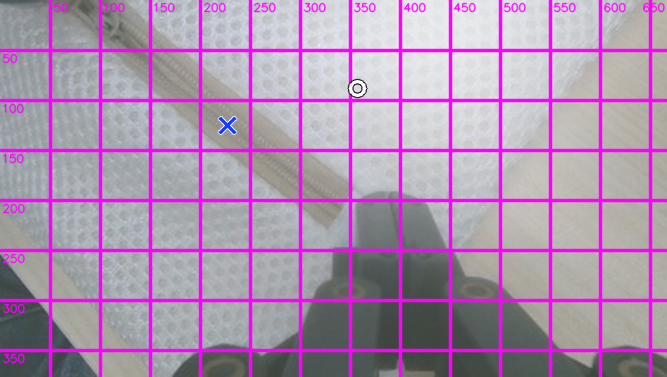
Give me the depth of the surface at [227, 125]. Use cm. 11.9 cm.
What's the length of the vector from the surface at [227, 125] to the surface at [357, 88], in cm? 3.9 cm.
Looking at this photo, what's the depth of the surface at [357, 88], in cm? 11.7 cm.
